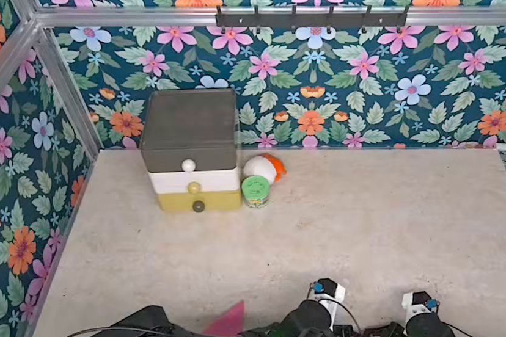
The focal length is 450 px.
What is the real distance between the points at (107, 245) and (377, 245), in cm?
62.8
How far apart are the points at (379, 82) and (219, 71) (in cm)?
39.5
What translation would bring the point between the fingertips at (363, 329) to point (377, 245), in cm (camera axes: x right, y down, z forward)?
5.9, -14.9, 15.2
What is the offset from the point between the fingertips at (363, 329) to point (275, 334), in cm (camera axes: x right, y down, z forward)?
-16.9, -5.5, -19.9
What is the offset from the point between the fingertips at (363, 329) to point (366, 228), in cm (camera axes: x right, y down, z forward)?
3.9, -18.7, 18.7
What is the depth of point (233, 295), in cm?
94.3
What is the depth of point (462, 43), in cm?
101.5
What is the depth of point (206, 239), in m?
1.05
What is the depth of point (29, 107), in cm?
97.5
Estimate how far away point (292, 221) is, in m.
1.08
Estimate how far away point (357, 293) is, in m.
0.96
